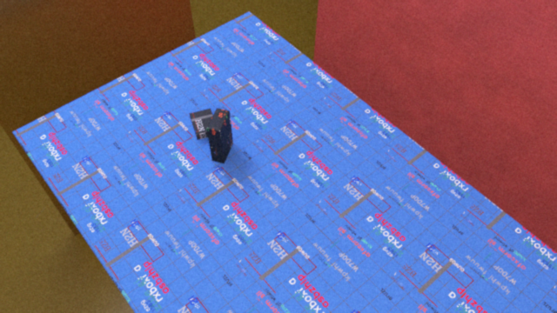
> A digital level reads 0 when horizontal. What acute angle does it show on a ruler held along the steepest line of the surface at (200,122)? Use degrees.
0 deg
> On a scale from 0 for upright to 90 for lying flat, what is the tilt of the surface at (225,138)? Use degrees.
0 deg
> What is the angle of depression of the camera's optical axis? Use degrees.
53 deg
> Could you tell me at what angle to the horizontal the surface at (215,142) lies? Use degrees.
90 deg
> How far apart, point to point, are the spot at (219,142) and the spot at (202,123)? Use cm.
10 centimeters
